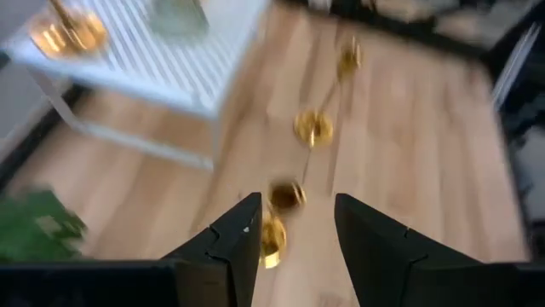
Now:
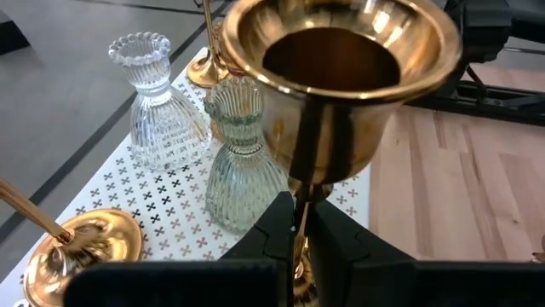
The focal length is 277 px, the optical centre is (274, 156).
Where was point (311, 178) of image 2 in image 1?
moved
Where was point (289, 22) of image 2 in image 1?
out of view
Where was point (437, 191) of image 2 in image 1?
[321, 73]
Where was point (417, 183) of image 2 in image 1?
[309, 67]
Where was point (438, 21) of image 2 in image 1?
out of view
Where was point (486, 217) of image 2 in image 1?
[347, 91]
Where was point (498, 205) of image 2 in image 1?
[358, 86]
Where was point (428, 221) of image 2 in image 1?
[309, 89]
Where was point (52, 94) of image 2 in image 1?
out of view
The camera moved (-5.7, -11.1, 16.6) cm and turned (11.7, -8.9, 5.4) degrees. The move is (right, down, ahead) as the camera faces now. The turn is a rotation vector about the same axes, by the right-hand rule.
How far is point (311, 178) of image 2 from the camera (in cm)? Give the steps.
Match in image 1: it moved, so can't triangulate
Estimated depth: about 7.8 cm
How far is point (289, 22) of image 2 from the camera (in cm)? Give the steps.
Match in image 1: out of view, so can't triangulate
Estimated depth: about 8.6 cm
